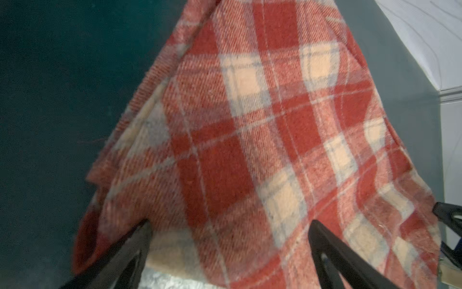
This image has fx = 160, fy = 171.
1. Identify whether the end effector should move up or down in the wrist image to point at the plaid cloth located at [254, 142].
up
2. Robot, how far forward along the tool axis is the plaid cloth from your fingertips? I need it in inches.
about 1.8 inches
3. Looking down from my wrist, is the plaid cloth off to my left?
no
